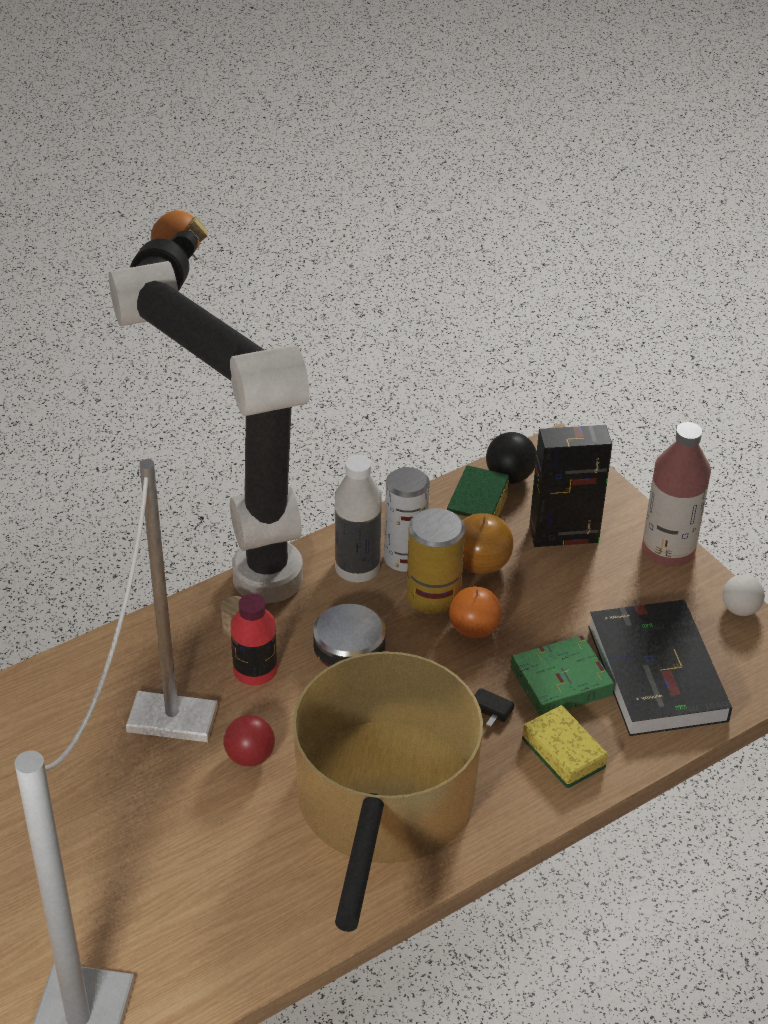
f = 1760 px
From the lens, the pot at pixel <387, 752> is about 197 cm away.
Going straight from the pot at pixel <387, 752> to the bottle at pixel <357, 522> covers 29 cm.
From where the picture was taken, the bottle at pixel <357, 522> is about 210 cm away.
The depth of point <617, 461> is 342 cm.
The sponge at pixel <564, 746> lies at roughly 195 cm from the camera.
